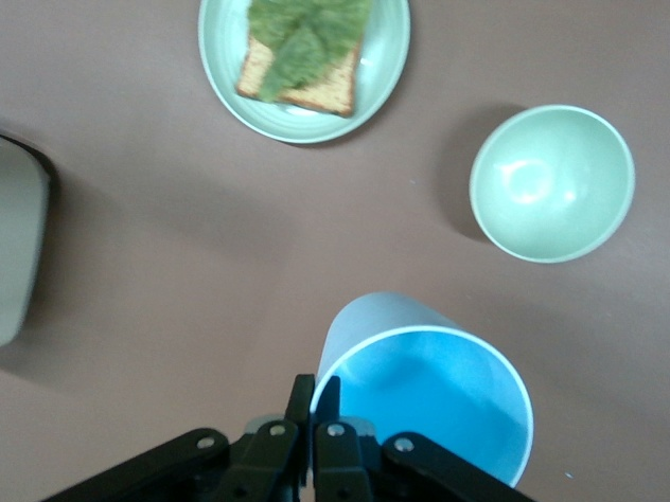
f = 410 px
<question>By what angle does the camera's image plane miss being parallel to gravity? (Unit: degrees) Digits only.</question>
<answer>77</answer>
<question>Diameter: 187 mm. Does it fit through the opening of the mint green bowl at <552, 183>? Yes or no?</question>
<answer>No</answer>
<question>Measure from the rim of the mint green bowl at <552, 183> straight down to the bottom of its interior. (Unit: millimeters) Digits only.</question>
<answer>48</answer>
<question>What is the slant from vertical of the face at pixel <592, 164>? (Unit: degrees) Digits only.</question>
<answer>34</answer>
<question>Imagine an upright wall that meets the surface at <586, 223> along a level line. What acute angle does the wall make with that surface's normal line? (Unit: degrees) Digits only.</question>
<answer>58</answer>
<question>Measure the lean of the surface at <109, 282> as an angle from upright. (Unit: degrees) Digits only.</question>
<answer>90</answer>
